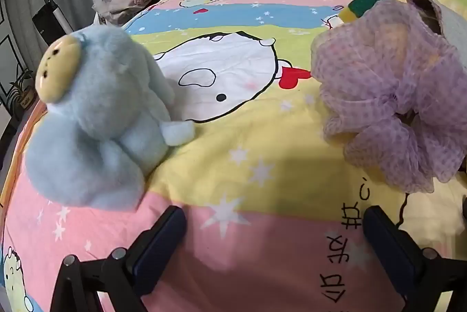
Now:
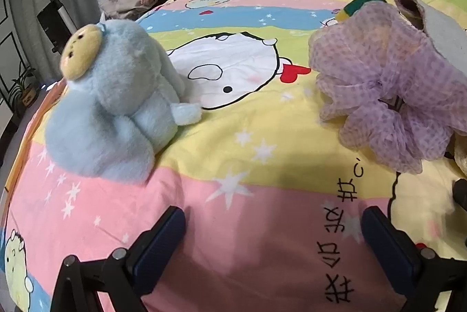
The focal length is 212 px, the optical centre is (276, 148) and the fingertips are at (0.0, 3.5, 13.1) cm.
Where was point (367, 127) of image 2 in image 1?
[378, 148]
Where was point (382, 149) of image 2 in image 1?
[393, 172]
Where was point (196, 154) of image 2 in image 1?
[188, 177]
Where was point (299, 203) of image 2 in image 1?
[300, 232]
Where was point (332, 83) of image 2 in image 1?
[339, 97]
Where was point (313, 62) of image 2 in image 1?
[317, 71]
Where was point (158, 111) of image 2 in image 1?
[147, 133]
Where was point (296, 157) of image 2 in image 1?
[297, 178]
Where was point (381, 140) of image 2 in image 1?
[393, 163]
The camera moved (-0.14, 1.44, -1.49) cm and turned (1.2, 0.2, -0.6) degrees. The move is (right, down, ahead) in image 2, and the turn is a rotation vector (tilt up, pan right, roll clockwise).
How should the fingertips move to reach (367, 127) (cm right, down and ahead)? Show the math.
Match in image 1: (378, 148)
Lens distortion: small
With the camera's turn undone = (378, 148) rotated by (-1.2, -0.2, 0.6) degrees = (377, 153)
Parallax in y = 153 − 127 = 26 px
Pixels from centre = 153 − 148 = 5 px
Depth = (focal length × move down − pixels from centre × move ahead) ÷ parallax = (212 × 1.44 − 5 × (-1.49)) ÷ 26 = (305.28 − (-7.45)) ÷ 26 = 312.73 ÷ 26 = 12.0 cm
Right of the camera ≈ 5.5 cm
Down from the camera ≈ -1.3 cm
Offset = (right, down, depth) − fingertips = (5.5, -1.3, 12.0) − (0.0, 3.5, 13.1) = (5.5, -4.8, -1.1) cm
Between the fingers? no
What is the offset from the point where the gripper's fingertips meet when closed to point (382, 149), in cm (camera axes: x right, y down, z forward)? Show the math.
Match in image 1: (393, 172)
Lens distortion: significant, but it mostly cancels in the depth
With the camera's turn undone = (393, 172) rotated by (-1.2, -0.2, 0.6) degrees = (392, 178)
Parallax in y = 178 − 149 = 29 px
Pixels from centre = 178 − 148 = 30 px
Depth = (focal length × move down − pixels from centre × move ahead) ÷ parallax = (212 × 1.44 − 30 × (-1.49)) ÷ 29 = (305.28 − (-44.7)) ÷ 29 = 349.98 ÷ 29 = 12.1 cm
Right of the camera ≈ 6.7 cm
Down from the camera ≈ 0.0 cm
Offset = (right, down, depth) − fingertips = (6.7, 0.0, 12.1) − (0.0, 3.5, 13.1) = (6.7, -3.5, -1.0) cm
Between the fingers? no
